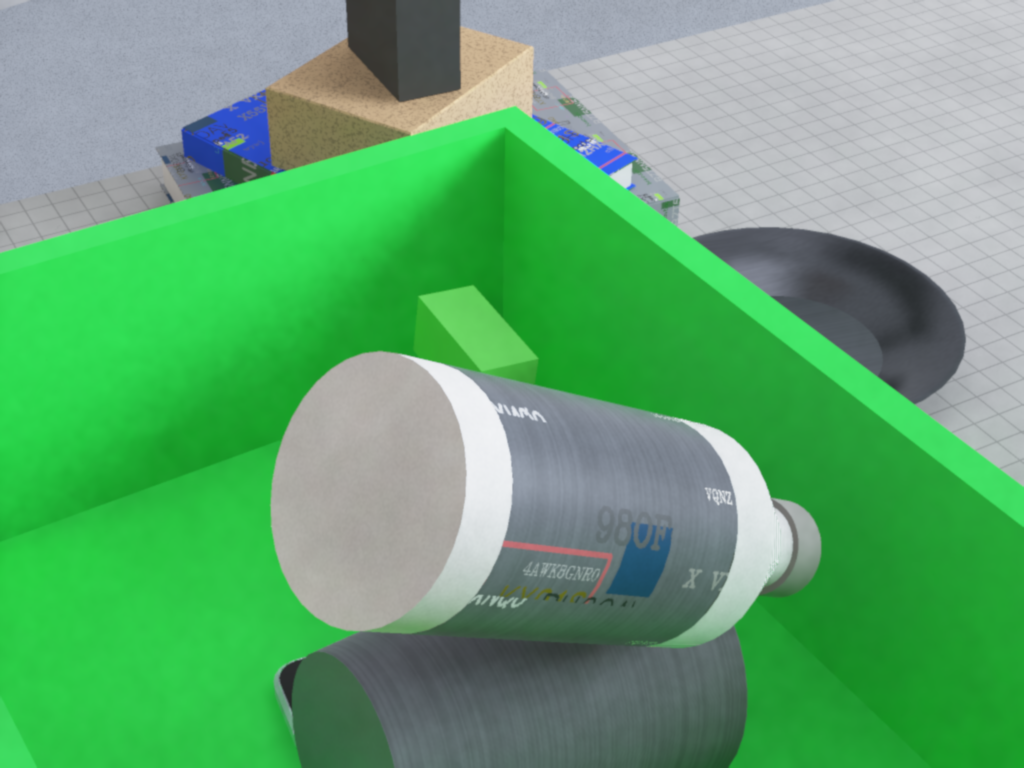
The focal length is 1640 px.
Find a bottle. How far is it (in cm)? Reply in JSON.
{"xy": [522, 513], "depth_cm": 36.8}
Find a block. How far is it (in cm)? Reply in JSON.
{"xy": [471, 336], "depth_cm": 59.5}
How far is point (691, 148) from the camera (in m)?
0.901
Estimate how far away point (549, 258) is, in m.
0.671
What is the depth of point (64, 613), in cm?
60.8
